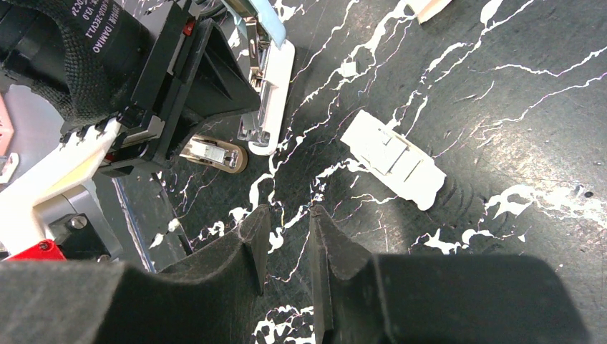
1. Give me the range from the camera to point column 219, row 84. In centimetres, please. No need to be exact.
roughly 21 centimetres
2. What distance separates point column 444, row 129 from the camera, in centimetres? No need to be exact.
roughly 21 centimetres
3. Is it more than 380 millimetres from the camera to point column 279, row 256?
no
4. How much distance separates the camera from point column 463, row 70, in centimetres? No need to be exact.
roughly 21 centimetres
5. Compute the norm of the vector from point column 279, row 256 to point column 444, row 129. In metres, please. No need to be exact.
roughly 0.17 metres
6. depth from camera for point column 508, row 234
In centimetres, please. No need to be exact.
roughly 19 centimetres
